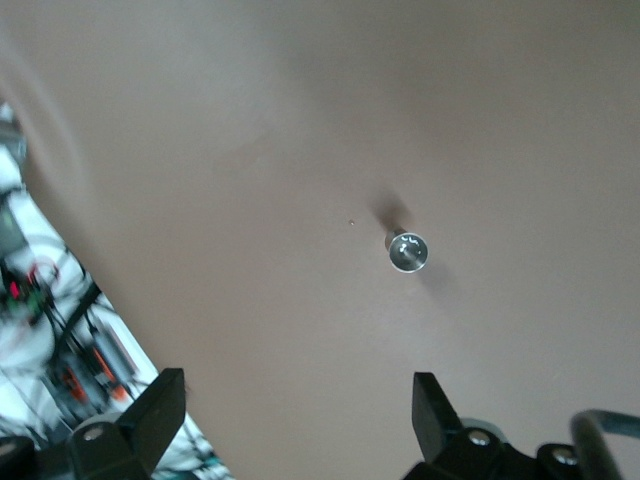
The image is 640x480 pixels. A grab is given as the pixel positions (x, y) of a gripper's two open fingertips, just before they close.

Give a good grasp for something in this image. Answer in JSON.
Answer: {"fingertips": [[385, 266], [426, 232]]}

